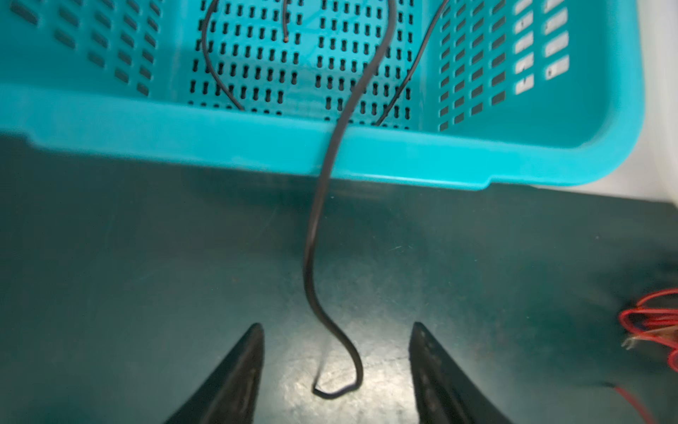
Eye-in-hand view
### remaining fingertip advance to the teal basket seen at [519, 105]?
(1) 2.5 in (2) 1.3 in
(1)

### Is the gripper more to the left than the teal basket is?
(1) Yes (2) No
(1)

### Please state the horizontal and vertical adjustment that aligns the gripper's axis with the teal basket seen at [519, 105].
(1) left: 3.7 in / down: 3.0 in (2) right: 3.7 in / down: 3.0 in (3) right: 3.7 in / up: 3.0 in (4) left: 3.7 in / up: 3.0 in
(3)

